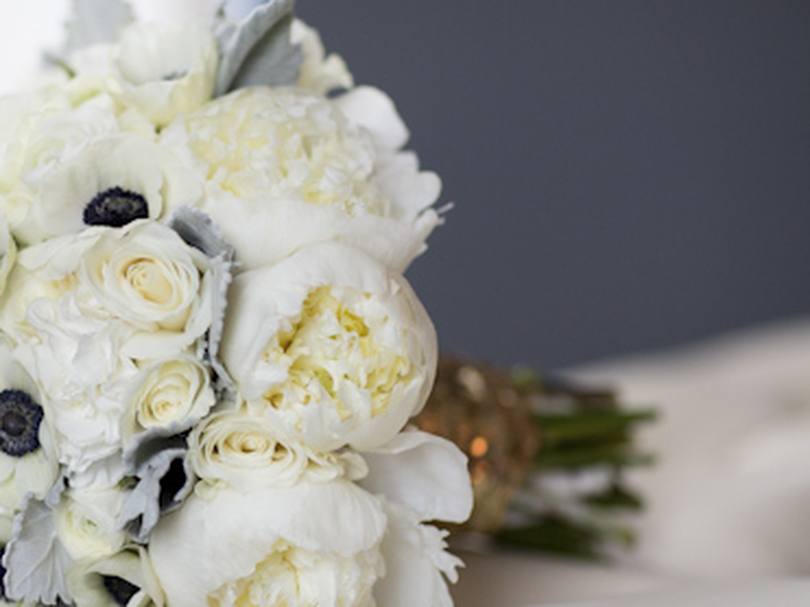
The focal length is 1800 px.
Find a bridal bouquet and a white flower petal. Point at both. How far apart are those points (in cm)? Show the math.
Bridal bouquet: at (149, 356), depth ≈ 68.2 cm
White flower petal: at (422, 477), depth ≈ 71.5 cm
Gap in the image plane ≈ 11.9 cm
Depth gap = 71.5 - 68.2 = 3.3 cm
Straight-line distance = √(gap in the image plane² + depth gap²) = √(11.9² + 3.3²) = 12.3 cm
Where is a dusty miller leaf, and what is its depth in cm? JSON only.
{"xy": [219, 282], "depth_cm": 67.7}
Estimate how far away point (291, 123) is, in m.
0.72
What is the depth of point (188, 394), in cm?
67.9
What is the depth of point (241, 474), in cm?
67.6
